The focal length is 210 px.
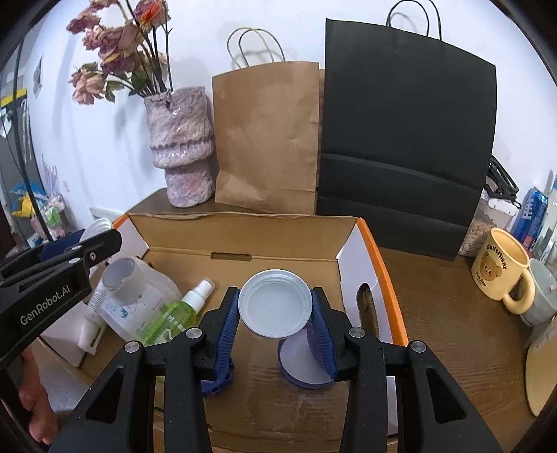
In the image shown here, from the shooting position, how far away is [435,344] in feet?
0.53

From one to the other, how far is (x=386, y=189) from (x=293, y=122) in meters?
0.17

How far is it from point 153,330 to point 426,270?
0.35m

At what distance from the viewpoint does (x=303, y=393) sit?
143 millimetres

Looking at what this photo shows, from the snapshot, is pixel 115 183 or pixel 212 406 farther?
pixel 115 183

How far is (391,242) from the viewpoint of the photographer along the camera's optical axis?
0.29 m

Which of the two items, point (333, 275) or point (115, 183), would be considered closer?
point (333, 275)

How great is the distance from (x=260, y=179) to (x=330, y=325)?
1.009 feet

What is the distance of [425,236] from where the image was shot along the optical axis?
10.40 inches

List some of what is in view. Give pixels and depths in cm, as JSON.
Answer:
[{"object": "cardboard box", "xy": [243, 237], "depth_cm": 26.7}]

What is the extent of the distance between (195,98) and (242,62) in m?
0.12

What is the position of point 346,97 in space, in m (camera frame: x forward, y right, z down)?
(0.212, 0.087, -0.171)

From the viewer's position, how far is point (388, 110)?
0.20 m

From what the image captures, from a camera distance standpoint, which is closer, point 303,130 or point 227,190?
point 303,130

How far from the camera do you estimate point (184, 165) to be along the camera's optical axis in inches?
13.79

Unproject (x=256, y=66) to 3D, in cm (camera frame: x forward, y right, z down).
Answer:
(26.3, -3.0, -27.3)

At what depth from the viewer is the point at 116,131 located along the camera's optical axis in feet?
1.60

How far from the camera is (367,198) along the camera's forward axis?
0.27 meters
